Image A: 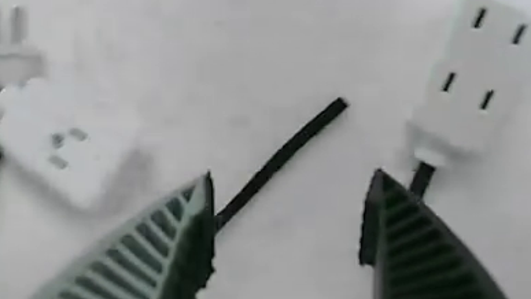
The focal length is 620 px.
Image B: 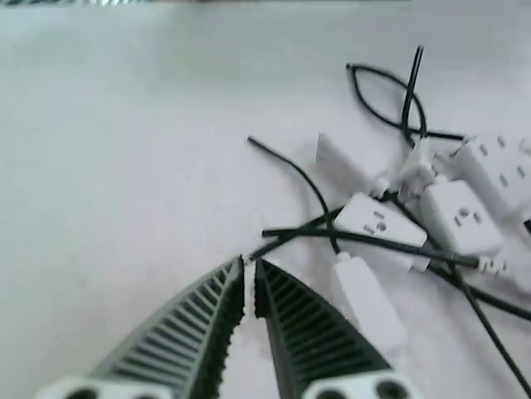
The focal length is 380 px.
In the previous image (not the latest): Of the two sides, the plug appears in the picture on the right.
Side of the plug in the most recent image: right.
